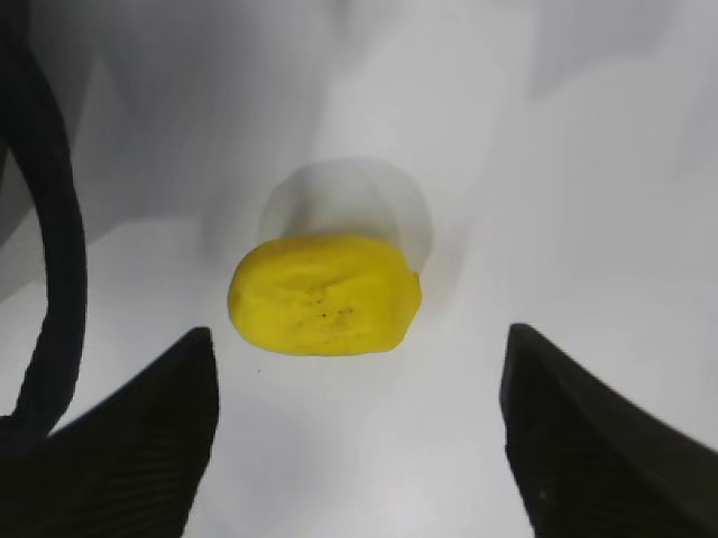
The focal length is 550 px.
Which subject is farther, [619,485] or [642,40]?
[642,40]

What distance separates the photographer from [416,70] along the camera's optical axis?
21.9 centimetres

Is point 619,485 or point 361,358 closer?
point 619,485

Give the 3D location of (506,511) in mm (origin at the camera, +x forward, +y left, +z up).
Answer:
(243, -63, -115)

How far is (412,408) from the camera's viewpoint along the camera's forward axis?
0.24m

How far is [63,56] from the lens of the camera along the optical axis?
0.24m

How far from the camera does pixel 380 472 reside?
9.86 inches

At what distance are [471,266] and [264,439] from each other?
127 mm

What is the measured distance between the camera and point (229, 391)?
0.26 metres

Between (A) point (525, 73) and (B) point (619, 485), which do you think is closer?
(B) point (619, 485)

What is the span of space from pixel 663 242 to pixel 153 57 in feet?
0.72

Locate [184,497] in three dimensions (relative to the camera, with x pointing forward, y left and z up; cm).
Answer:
(10.1, 3.2, -4.5)

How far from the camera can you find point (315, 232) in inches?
9.33

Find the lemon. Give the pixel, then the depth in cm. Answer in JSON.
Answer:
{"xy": [325, 294], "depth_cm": 18.2}

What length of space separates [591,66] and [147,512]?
0.20 meters

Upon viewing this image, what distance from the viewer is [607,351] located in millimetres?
223

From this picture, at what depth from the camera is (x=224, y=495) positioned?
0.879 ft

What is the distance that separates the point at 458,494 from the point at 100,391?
17.6cm
